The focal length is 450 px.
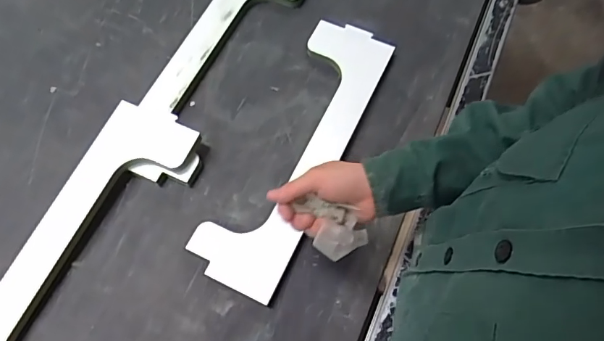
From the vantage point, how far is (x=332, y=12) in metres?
0.775

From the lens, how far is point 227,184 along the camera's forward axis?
2.093ft

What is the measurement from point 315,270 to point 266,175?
0.501ft

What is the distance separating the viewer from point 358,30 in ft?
2.356

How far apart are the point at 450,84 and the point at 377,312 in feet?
1.191

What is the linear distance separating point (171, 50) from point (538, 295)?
0.659m

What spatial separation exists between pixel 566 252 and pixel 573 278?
1.8cm

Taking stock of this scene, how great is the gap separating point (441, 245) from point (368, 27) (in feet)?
1.443

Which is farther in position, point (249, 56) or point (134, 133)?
point (249, 56)

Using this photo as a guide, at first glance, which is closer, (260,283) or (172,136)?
(260,283)

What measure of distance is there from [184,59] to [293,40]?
18.1 centimetres

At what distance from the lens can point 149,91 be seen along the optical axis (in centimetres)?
68.0

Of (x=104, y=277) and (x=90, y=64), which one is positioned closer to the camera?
(x=104, y=277)

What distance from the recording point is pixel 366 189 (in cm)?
44.5

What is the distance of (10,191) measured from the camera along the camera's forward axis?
0.644 m

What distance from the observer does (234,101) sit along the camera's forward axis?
0.700 m

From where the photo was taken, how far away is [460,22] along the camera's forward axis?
73.8cm

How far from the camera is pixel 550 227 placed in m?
0.273

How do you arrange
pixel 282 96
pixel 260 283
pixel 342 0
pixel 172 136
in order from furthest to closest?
pixel 342 0
pixel 282 96
pixel 172 136
pixel 260 283

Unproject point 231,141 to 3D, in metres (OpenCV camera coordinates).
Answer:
(-0.105, -0.044, 0.666)

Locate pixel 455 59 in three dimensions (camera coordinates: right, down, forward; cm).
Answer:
(24.4, -17.6, 71.0)

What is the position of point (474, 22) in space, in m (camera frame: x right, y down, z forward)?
(0.284, -0.243, 0.736)

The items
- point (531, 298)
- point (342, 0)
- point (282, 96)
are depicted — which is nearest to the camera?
point (531, 298)
